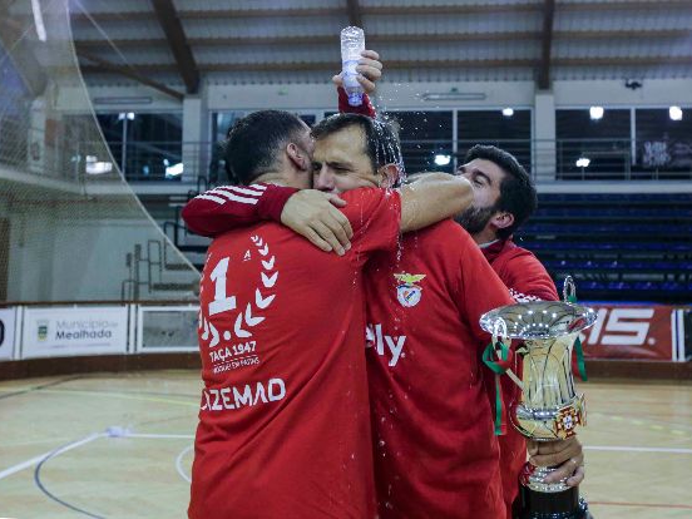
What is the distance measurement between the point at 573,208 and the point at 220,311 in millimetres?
12379

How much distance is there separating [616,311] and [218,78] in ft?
31.5

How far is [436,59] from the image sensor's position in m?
13.8

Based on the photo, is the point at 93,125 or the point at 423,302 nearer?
the point at 423,302

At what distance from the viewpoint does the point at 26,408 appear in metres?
6.80

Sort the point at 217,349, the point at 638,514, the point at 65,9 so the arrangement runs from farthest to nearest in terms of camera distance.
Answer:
the point at 65,9
the point at 638,514
the point at 217,349

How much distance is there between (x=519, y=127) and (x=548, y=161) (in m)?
1.03

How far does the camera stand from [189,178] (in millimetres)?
14154

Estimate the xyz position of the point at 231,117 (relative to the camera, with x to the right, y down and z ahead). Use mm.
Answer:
(-2463, -3056, 15067)

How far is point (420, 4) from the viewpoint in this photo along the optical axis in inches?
508

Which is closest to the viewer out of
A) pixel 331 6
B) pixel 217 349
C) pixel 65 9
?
pixel 217 349

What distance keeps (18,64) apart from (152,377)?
4.17m

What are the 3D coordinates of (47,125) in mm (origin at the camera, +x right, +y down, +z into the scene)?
(-2991, -1335, 7021)

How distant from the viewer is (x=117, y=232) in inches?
315

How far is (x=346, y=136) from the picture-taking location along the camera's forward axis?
137 cm

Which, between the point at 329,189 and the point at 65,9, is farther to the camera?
the point at 65,9

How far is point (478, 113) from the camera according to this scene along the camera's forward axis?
47.6 ft

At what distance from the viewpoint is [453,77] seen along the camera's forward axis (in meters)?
14.1

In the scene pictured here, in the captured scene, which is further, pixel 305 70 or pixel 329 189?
pixel 305 70

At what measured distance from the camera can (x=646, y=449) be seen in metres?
5.16

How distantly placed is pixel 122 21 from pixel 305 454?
46.8 feet

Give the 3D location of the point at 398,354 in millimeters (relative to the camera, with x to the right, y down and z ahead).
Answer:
(97, 177, 1311)

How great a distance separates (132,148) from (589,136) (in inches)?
376
